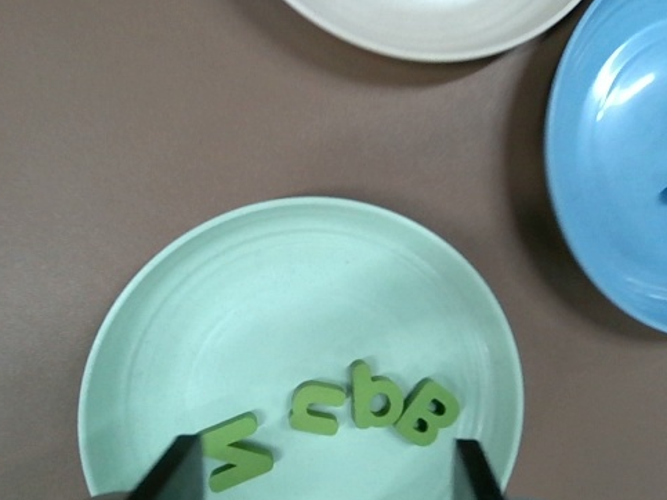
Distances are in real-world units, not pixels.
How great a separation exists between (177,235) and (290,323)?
0.067 metres

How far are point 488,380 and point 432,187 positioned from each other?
0.098m

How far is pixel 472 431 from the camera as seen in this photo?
26.0 centimetres

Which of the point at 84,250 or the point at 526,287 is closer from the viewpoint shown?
the point at 84,250

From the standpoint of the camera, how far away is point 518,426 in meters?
0.245

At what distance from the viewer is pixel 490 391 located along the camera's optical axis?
0.834ft

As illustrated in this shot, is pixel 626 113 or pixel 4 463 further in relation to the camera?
pixel 626 113

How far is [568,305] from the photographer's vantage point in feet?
0.903

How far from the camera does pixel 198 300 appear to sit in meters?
0.246

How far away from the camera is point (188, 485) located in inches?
5.72

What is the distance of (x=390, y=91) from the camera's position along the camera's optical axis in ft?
0.850

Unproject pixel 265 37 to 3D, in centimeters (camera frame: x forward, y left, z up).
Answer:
(25.2, 3.1, 9.7)

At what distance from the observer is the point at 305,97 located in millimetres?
255

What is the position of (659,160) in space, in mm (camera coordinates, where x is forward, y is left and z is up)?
(273, -171, 47)

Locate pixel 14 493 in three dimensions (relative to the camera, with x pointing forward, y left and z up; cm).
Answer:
(25.0, 14.8, -11.3)

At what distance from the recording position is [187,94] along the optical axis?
249 mm

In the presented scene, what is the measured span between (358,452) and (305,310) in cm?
7.7

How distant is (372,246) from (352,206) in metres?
0.027

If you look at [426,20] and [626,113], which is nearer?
[426,20]

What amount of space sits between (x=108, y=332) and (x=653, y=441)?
0.289 meters

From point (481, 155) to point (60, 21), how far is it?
0.660ft
